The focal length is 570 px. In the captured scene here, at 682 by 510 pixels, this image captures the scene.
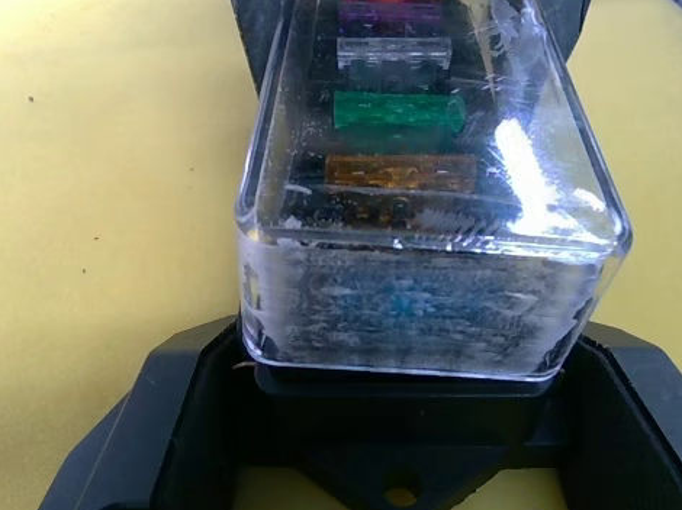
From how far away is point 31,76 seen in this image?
17.3 cm

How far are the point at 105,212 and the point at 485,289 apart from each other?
0.095 m

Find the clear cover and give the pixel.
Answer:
[430,157]

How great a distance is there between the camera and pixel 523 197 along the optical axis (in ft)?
0.223

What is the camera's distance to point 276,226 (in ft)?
0.196

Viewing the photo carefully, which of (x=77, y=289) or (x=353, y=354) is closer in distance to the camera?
(x=353, y=354)

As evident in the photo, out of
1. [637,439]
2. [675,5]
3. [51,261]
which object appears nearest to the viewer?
[637,439]

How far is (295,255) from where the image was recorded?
61mm

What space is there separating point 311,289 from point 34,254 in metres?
0.084

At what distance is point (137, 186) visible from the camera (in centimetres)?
13.5

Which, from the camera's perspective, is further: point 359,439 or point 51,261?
point 51,261

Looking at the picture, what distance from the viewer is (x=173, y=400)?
0.208 feet

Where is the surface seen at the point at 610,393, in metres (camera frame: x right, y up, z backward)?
(0.032, -0.017, -0.067)

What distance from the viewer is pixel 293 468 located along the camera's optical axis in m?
0.085

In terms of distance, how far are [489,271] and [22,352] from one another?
0.086m

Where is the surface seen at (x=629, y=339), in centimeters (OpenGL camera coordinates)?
(3.7, -1.1, -7.3)

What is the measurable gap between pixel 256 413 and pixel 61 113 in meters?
0.120

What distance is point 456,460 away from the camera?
0.246 feet
